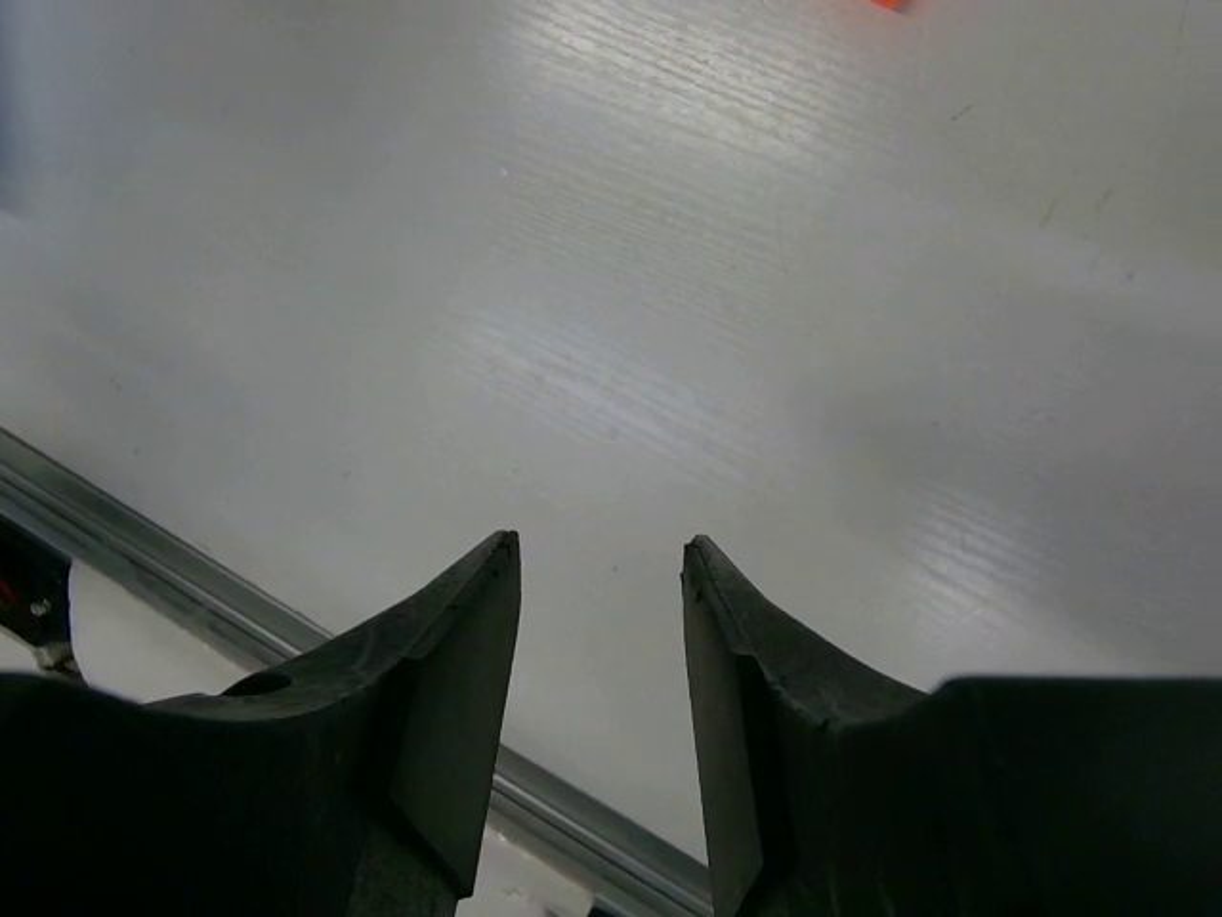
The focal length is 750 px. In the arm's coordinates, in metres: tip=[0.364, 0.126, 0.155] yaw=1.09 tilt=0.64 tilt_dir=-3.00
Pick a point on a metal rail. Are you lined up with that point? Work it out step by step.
Metal rail: at (634, 870)
Where the gripper would land if lowered straight down: (766, 381)
Gap right in the image: about -0.053 m
Gap up in the image: about -0.277 m
Image right, in the arm's axes = (cos(yaw), sin(yaw)) = (cos(1.09), sin(1.09)) = (0.462, 0.887)
Image up, in the arm's axes = (-sin(yaw), cos(yaw)) = (-0.887, 0.462)
Move = gap right * image right + gap up * image up = -0.053 * (0.462, 0.887) + (-0.277) * (-0.887, 0.462) = (0.221, -0.175) m
Target = tip + move = (0.364, 0.126) + (0.221, -0.175) = (0.585, -0.049) m
Distance to move = sqrt(0.221^2 + (-0.175)^2) = 0.282 m
Lined up (within 0.02 m)? 0.282 >= 0.02, so no
